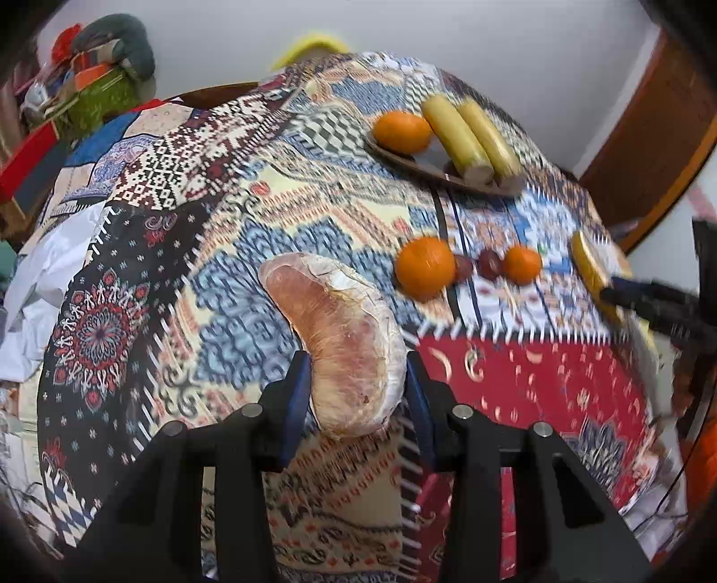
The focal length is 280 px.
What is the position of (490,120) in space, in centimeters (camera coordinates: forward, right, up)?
(23.8, 14.6, 18.6)

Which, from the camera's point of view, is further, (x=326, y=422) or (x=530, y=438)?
(x=326, y=422)

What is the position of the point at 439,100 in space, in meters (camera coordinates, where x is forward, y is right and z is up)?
(0.241, 0.088, 0.207)

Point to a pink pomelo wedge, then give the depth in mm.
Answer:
[340,340], 114 mm

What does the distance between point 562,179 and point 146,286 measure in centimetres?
52.8

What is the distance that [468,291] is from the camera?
18.0cm

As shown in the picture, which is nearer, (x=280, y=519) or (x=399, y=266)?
(x=280, y=519)

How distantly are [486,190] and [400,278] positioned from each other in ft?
0.434

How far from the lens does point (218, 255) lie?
0.138m

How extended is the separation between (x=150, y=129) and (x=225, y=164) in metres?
0.649

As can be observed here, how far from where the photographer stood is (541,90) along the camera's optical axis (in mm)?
1085

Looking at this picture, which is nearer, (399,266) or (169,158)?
(399,266)

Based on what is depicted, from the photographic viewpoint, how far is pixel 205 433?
0.065 metres

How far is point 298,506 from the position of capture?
3.56 inches

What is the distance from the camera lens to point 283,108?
0.955 feet

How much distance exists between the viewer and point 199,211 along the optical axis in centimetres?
17.6

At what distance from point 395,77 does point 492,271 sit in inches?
17.22

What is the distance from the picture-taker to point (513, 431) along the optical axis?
67 mm
